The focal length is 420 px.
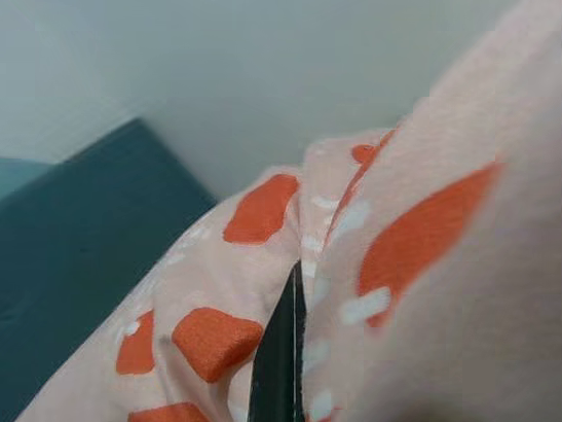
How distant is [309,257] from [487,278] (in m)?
0.043

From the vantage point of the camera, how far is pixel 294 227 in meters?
0.113

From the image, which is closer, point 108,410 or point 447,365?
point 447,365

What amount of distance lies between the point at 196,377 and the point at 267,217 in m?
0.046

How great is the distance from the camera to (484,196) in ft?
0.225

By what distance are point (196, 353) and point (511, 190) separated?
0.074 meters

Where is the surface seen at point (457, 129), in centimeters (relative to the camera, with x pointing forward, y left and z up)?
(7.7, -3.3, 1.5)

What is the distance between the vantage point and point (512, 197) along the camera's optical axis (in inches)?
2.63

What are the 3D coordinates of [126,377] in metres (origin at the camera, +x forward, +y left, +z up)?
(0.105, 0.038, -0.041)

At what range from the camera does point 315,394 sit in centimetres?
6.7

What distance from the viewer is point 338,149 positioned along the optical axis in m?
0.133

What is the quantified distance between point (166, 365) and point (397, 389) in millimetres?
58

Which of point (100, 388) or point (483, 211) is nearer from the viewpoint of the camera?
point (483, 211)

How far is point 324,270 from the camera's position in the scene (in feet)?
0.263

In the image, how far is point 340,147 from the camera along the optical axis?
0.438ft

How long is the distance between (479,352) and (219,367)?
5.7cm

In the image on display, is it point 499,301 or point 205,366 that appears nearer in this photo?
point 499,301

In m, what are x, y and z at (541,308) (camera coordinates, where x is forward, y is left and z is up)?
(0.061, -0.039, -0.015)

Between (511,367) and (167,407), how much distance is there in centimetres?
7.3

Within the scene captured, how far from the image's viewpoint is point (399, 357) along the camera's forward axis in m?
0.063

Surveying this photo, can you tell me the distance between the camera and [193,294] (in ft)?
0.352
